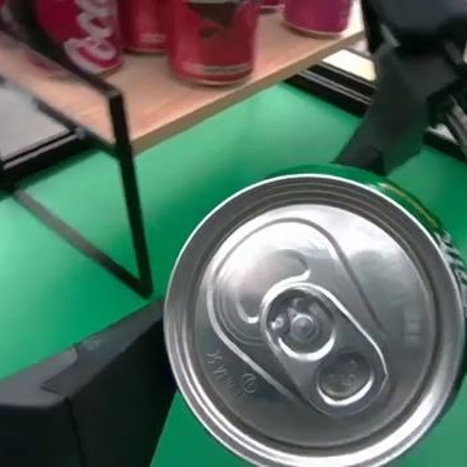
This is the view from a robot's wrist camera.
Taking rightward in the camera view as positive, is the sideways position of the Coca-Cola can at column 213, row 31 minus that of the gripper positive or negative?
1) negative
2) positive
1
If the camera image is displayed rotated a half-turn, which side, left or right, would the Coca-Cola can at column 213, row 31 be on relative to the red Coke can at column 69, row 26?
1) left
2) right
1
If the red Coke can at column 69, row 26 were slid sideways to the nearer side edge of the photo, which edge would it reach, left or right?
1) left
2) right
1
